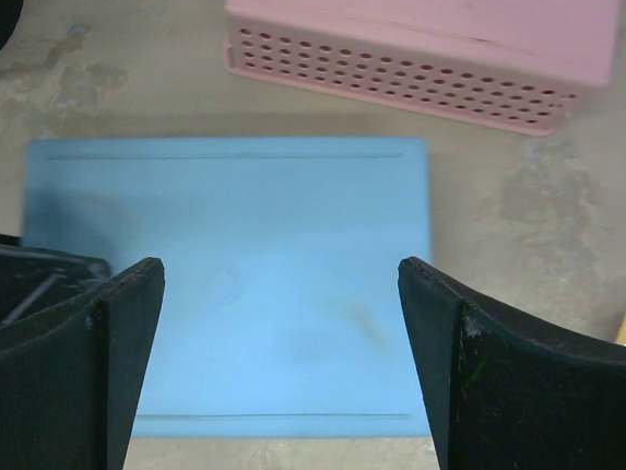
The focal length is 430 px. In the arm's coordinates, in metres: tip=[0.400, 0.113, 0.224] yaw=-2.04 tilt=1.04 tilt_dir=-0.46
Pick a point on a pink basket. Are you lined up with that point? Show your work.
Pink basket: at (491, 39)
Going straight down, the gripper lands at: (284, 275)
Offset right in the picture: about 0.141 m
Offset up in the picture: about 0.159 m
Picture right, in the arm's axes = (cos(yaw), sin(yaw)) = (cos(-2.04), sin(-2.04)) = (-0.452, -0.892)
Picture up, in the arm's axes = (-sin(yaw), cos(yaw)) = (0.892, -0.452)
Move = offset right * picture right + offset up * picture up = 0.141 * (-0.452, -0.892) + 0.159 * (0.892, -0.452) = (0.078, -0.198) m
Goal = tip + move = (0.400, 0.113) + (0.078, -0.198) = (0.478, -0.085) m
Distance to move = sqrt(0.078^2 + (-0.198)^2) = 0.213 m
Lined up (within 0.02 m)? 0.213 >= 0.02, so no
